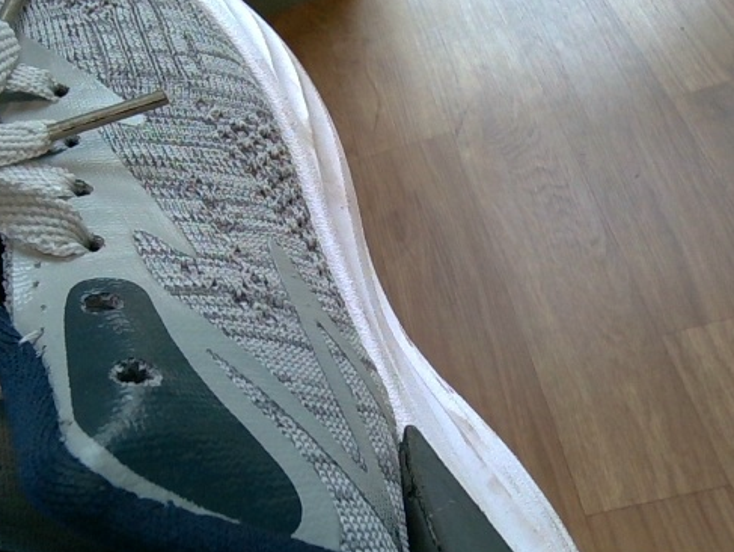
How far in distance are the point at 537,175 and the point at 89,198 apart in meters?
0.585

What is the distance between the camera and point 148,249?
0.078m

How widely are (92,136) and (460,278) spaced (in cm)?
50.8

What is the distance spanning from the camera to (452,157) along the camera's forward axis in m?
0.652

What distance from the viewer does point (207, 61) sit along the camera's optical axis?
0.125 m

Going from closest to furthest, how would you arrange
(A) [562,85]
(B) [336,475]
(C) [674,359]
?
(B) [336,475] → (C) [674,359] → (A) [562,85]

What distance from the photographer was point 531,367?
0.531 metres

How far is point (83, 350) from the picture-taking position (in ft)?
0.199

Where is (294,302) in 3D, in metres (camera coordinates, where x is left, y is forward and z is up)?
(0.011, 0.089, -0.004)

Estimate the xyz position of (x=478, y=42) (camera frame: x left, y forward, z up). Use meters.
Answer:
(-0.129, 0.723, 0.272)

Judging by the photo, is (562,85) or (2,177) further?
(562,85)

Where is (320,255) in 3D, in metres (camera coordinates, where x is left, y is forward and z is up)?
(0.009, 0.111, 0.004)

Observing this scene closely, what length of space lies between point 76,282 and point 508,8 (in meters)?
0.770

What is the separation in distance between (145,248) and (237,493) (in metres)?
0.037

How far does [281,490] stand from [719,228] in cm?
59.9

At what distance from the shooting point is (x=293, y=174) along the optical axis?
11.9 centimetres

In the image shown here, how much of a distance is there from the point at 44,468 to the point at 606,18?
2.562 feet

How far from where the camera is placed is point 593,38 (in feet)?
2.276

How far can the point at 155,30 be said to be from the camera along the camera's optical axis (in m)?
0.124

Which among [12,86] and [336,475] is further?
[12,86]

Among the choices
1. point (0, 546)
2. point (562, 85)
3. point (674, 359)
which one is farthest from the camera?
point (562, 85)

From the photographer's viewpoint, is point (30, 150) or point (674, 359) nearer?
point (30, 150)

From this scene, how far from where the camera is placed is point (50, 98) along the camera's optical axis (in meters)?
0.101
